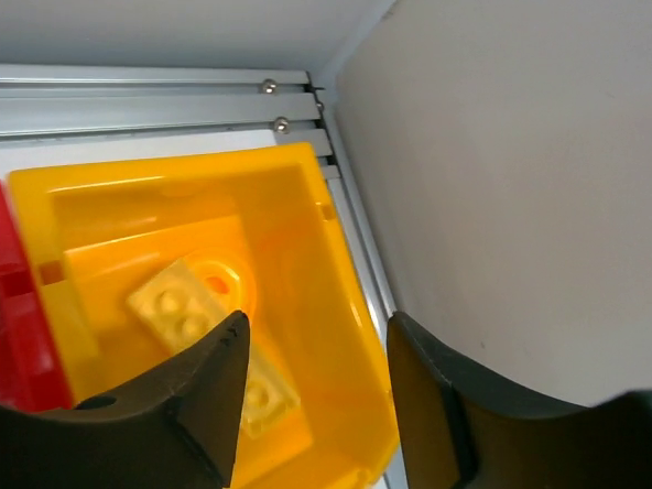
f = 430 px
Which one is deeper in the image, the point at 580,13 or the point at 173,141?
The point at 173,141

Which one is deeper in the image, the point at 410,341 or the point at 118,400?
The point at 410,341

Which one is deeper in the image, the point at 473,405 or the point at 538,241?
The point at 538,241

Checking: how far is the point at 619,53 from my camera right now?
8.0 inches

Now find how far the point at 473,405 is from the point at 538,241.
8.5 inches

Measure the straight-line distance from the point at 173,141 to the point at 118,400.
8.6 inches

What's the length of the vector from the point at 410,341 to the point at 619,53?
7.4 inches

